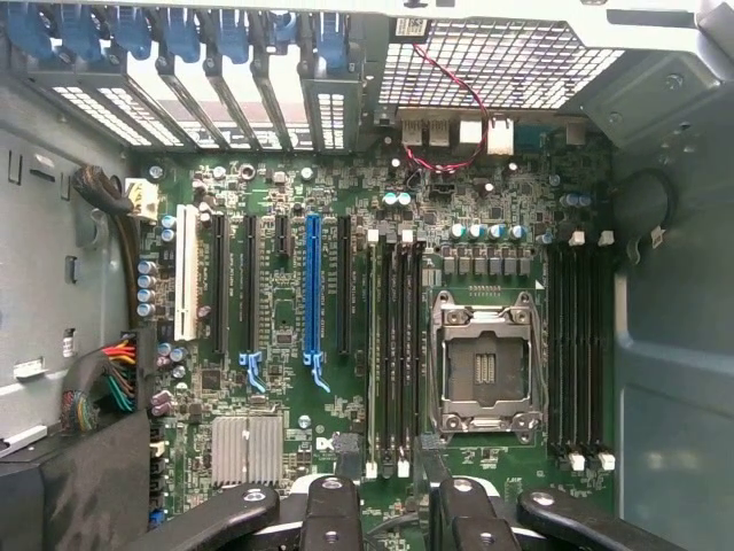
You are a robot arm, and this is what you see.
Question: dist pixel [228, 317] to pixel [492, 41] in metres? No need to be exact.
Answer: Roughly 0.22 m in a straight line.

Question: Give an estimate of the distance between pixel [212, 265] and pixel [447, 299]. Use metres. No need to be exact.
Answer: approx 0.16 m

Question: please estimate depth for pixel [682, 491]
Use metres. No need to be exact.
Answer: Looks like 0.25 m.

Question: I'd like the distance from the camera to pixel [447, 299]. Use metres. No need to be exact.
Answer: Somewhere near 0.31 m.

